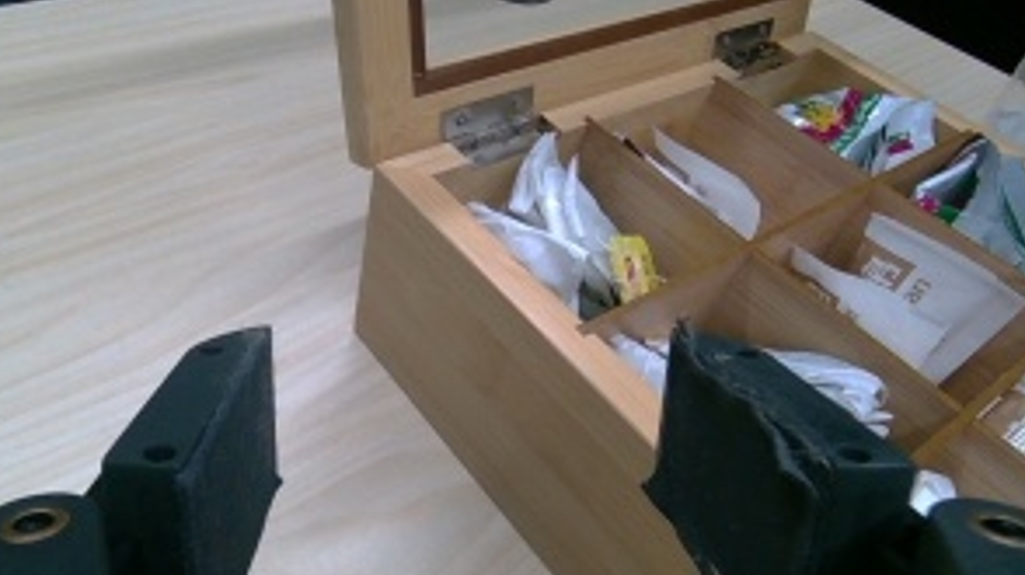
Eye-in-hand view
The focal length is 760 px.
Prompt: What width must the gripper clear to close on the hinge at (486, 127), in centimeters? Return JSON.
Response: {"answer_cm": 1.9}

